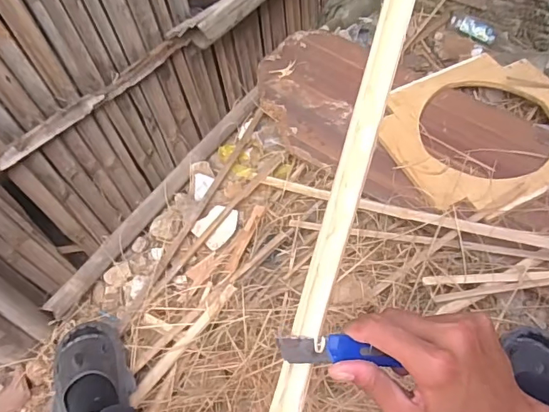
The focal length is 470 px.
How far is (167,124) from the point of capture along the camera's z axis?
1145 mm

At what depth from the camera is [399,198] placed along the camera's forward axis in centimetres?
107.5

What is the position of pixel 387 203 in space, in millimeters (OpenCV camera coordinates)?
(262, -4, 1075)

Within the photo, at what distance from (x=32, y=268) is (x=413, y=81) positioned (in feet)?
3.439

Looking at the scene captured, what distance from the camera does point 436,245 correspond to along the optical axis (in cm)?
98.7

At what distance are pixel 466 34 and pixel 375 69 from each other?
4.245ft

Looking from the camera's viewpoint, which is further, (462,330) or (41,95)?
(41,95)

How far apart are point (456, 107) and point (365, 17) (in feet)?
1.517

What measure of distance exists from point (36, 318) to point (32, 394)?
0.149 meters

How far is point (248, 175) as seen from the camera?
3.963ft

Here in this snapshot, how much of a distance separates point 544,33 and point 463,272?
0.832 metres

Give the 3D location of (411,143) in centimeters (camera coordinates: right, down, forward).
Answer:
(33.8, -15.1, 114.9)

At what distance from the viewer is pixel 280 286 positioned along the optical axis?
0.991 metres

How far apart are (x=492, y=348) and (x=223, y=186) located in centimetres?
92.5

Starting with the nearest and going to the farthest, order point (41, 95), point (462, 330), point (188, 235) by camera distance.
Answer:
point (462, 330)
point (41, 95)
point (188, 235)

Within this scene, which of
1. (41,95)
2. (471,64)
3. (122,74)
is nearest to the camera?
(41,95)

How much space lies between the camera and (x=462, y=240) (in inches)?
38.38

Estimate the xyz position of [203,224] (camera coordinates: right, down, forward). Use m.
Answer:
(-0.166, 0.046, 1.123)

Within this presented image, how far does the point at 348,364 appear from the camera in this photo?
30.9cm

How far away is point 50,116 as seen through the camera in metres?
0.889

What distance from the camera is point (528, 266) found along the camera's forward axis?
3.016 feet

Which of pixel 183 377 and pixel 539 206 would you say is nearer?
pixel 183 377

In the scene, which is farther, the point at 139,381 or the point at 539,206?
the point at 539,206
